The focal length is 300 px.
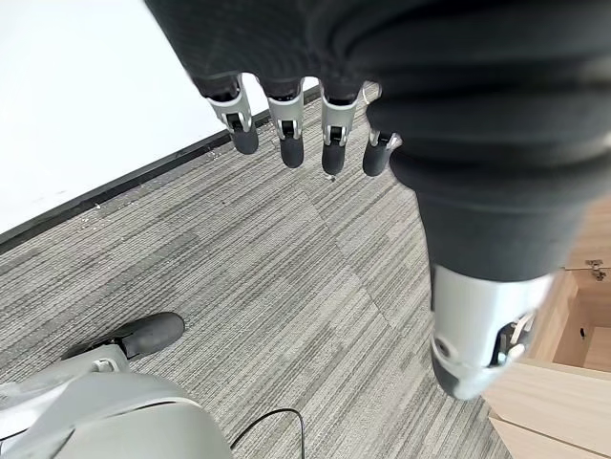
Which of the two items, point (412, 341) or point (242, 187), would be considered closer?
point (242, 187)

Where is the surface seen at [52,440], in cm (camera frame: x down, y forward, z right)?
(10.9, 16.8, -14.6)

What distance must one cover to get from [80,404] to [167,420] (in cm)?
6.4

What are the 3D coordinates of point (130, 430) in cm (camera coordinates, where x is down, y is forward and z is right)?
(10.6, 17.5, -10.6)

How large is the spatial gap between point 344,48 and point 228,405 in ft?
2.239

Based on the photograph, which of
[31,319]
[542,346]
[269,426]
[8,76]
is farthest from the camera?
[542,346]

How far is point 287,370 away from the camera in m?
0.684

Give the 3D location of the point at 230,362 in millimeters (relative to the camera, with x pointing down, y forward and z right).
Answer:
(240, 625, -171)

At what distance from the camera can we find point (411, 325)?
89.7 centimetres

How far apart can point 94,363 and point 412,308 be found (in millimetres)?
793

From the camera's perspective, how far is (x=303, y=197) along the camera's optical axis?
76.7 centimetres

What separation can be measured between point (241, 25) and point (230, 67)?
0.014 metres

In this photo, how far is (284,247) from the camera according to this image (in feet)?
2.368

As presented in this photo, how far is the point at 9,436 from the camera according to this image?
225 millimetres

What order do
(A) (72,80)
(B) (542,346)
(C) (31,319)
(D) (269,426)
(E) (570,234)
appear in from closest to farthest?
(E) (570,234) < (A) (72,80) < (C) (31,319) < (D) (269,426) < (B) (542,346)

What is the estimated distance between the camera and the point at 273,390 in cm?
66.2

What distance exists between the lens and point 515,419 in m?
0.923

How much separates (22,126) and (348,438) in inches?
34.03

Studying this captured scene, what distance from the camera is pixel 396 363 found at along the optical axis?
84.7cm

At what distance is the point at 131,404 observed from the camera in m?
0.191

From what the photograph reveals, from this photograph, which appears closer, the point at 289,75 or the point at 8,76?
the point at 289,75

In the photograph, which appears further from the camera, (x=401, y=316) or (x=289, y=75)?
(x=401, y=316)

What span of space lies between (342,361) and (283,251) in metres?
0.316
